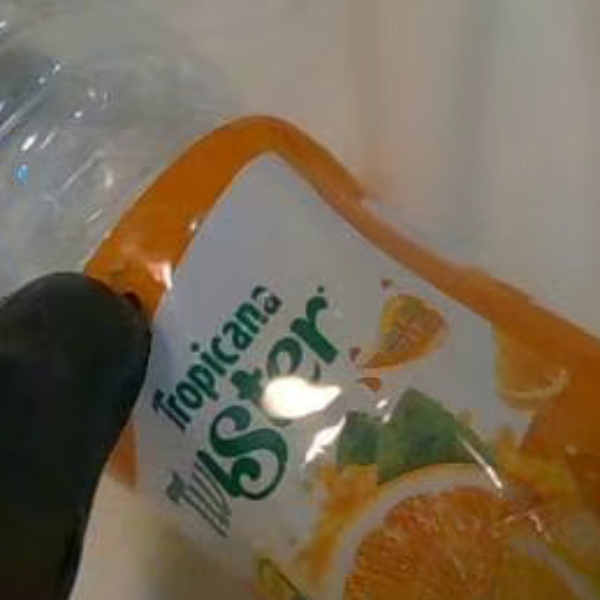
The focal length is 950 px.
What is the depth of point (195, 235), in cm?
10.6
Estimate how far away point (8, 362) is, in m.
0.077
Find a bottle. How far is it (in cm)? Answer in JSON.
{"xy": [469, 496], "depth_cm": 9.2}
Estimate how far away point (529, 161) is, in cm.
14.8
